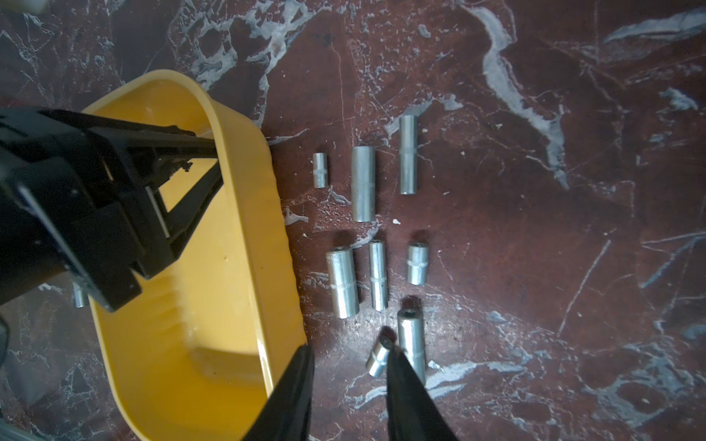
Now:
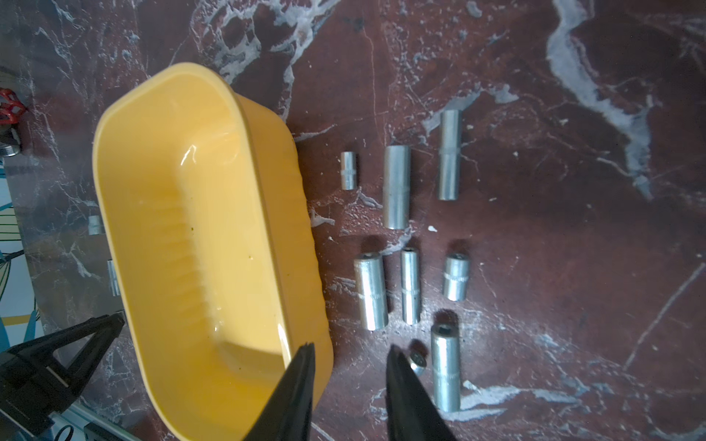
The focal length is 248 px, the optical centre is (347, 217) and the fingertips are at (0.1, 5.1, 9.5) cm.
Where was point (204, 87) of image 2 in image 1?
[181, 93]
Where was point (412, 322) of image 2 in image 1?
[380, 308]
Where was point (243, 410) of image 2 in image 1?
[219, 412]
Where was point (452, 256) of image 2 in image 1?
[413, 245]
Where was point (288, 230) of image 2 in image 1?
[263, 231]
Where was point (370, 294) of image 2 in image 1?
[341, 284]
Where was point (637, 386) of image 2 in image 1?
[568, 350]
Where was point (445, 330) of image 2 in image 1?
[409, 314]
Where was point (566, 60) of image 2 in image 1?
[498, 75]
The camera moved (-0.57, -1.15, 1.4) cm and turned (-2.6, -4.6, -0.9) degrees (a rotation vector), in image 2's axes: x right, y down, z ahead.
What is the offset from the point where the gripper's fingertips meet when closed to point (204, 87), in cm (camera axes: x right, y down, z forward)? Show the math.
In image 1: (181, 93)
Lens distortion: small
Without the rotation = (181, 93) rotated by (2.6, 4.6, 0.9) degrees = (207, 83)
Disparity in y = 83 - 87 = -4 px, too small to triangulate
Estimated depth ≈ 15.1 cm
Right of the camera ≈ -8.7 cm
Down from the camera ≈ -7.4 cm
Offset = (right, down, depth) - fingertips = (-8.7, -7.4, 15.1) - (0.1, 5.1, 9.5) = (-8.8, -12.5, 5.6) cm
Would the fingertips close on that exact spot? no
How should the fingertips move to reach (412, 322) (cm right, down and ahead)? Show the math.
In image 1: (380, 308)
Lens distortion: small
Without the rotation = (380, 308) rotated by (2.6, 4.6, 0.9) degrees = (398, 297)
Disparity in y = 297 - 322 = -25 px
Pixels from centre = 297 - 217 = 80 px
Depth = (focal length * move down - pixels from centre * move ahead) / disparity = (248 * (-1.15) - 80 * 1.4) / (-25) = (-285.2 - 112) / (-25) = -397.2 / (-25) = 15.9 cm
Right of the camera ≈ 4.2 cm
Down from the camera ≈ 6.3 cm
Offset = (right, down, depth) - fingertips = (4.2, 6.3, 15.9) - (0.1, 5.1, 9.5) = (4.1, 1.2, 6.4) cm
Would the fingertips close on that exact spot? no
